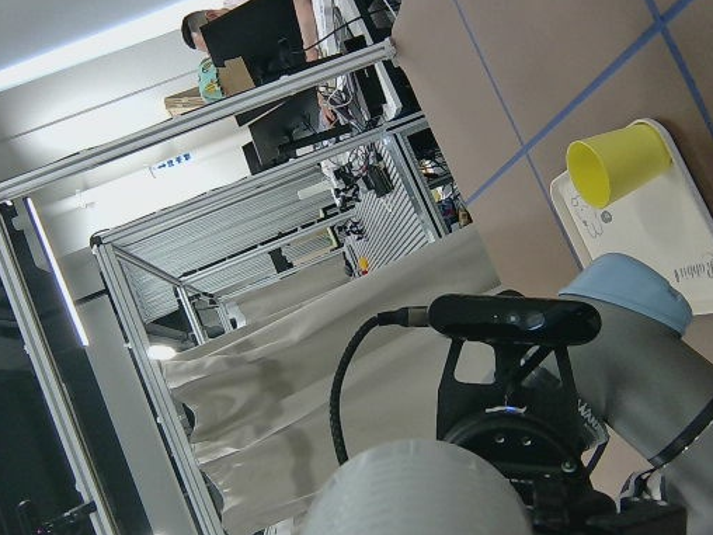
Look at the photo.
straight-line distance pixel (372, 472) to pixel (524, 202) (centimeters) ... 92.4
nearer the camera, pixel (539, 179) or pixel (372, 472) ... pixel (372, 472)
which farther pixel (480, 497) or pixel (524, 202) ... pixel (524, 202)
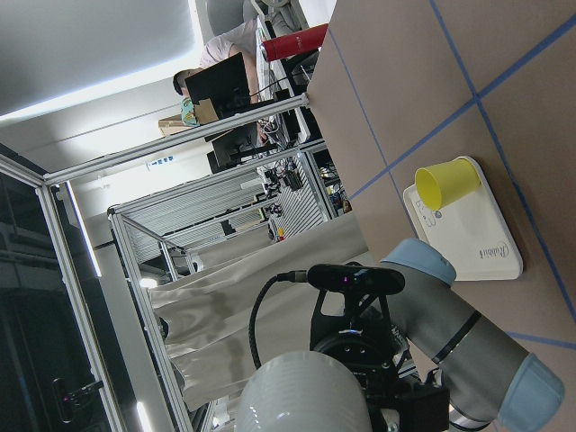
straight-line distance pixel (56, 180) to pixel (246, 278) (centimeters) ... 88.3
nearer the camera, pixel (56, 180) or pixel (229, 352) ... pixel (56, 180)
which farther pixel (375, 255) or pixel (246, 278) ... pixel (246, 278)
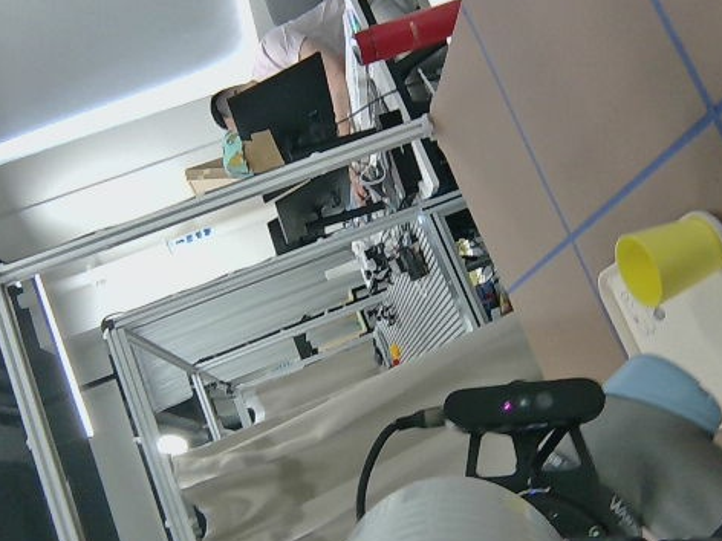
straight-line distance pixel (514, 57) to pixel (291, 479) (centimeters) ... 129.1
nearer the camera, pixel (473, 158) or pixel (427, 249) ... pixel (473, 158)
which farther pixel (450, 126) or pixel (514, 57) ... pixel (450, 126)
